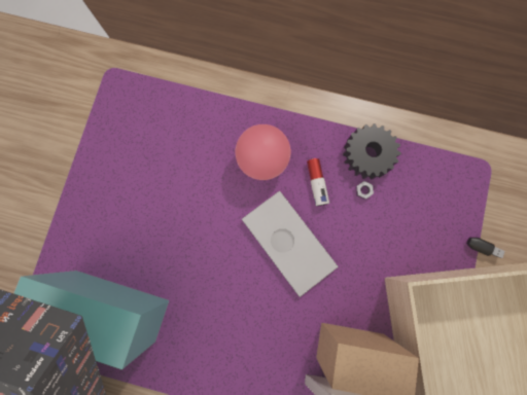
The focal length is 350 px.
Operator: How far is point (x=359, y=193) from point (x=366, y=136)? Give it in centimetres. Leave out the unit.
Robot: 6.2
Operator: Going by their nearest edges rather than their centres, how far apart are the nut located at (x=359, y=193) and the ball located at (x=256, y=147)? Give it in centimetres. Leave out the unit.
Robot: 7.9
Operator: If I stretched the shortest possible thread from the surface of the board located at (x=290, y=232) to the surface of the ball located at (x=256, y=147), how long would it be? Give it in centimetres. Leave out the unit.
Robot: 1.7
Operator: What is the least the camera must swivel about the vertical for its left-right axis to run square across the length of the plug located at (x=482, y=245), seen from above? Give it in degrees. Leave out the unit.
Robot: 66
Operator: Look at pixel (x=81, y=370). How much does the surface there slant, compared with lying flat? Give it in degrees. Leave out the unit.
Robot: 90
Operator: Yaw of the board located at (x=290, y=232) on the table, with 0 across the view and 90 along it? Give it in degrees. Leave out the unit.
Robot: 53
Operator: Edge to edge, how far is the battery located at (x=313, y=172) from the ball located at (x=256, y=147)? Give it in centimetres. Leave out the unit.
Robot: 2.3
